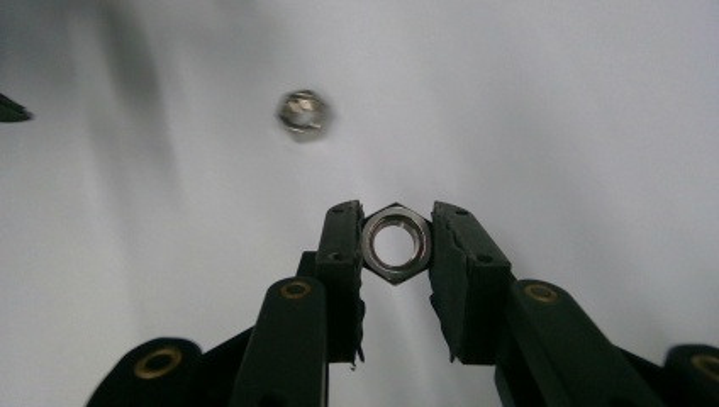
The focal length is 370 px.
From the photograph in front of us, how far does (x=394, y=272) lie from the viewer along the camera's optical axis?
3.69 inches

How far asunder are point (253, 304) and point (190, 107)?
108 millimetres

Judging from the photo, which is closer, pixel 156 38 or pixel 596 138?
pixel 596 138

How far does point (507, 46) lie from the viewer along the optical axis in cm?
18.5

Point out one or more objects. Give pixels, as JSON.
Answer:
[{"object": "large nut", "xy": [395, 245]}]

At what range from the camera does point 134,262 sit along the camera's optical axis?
17.4 centimetres

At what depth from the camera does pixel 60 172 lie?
0.624 feet

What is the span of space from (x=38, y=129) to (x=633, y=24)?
31.4 cm

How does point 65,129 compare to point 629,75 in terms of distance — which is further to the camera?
point 65,129

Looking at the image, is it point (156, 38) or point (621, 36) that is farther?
point (156, 38)

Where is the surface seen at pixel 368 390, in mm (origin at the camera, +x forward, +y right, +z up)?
(151, 4, -77)

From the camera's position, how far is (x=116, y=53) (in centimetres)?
20.6

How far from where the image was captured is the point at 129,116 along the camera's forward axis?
0.195 meters

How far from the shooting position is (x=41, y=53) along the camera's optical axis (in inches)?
8.28

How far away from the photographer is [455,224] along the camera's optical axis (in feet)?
0.280

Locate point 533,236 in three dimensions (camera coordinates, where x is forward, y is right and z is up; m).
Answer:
(0.161, 0.076, -0.015)

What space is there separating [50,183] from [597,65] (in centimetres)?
28.2

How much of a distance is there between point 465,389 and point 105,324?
16.1 cm
